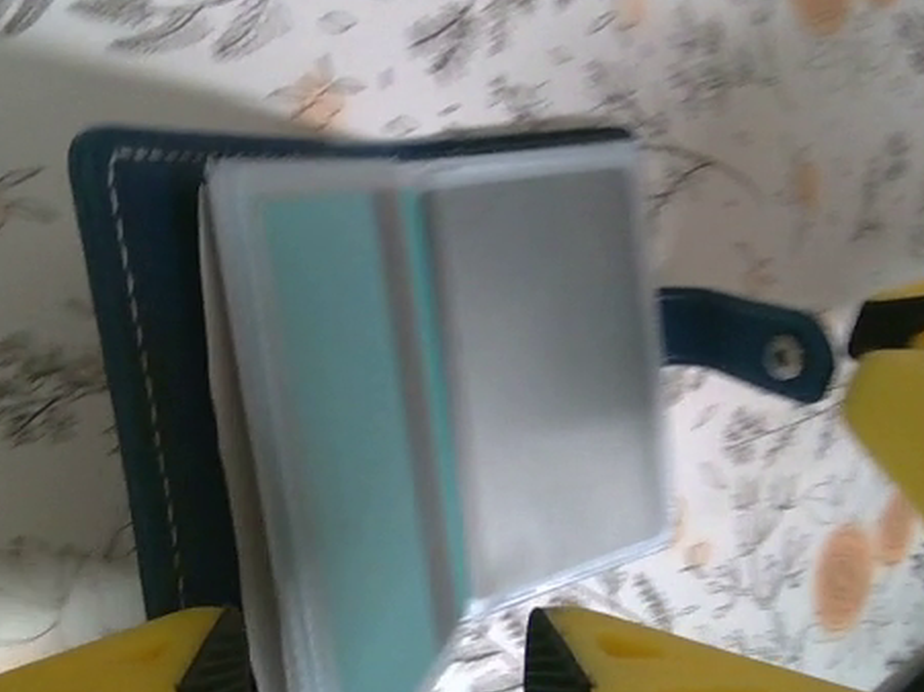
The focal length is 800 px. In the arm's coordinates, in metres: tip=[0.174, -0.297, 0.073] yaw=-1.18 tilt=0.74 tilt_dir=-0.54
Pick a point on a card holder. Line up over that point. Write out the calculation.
Card holder: pixel (150, 371)
Where the gripper would land: (301, 597)
Error right in the picture ≈ -0.017 m
Error up in the picture ≈ 0.032 m
Picture right, in the arm's axes = (cos(yaw), sin(yaw)) = (cos(-1.18), sin(-1.18)) = (0.381, -0.925)
Picture up, in the arm's axes = (-sin(yaw), cos(yaw)) = (0.925, 0.381)
Move = error right × picture right + error up × picture up = -0.017 × (0.381, -0.925) + 0.032 × (0.925, 0.381) = (0.023, 0.028) m
Goal = tip + move = (0.174, -0.297) + (0.023, 0.028) = (0.197, -0.269) m
Length of the move = √(0.023² + 0.028²) = 0.036 m
Lined up before moving (within 0.02 m)? 0.036 ≥ 0.02, so no
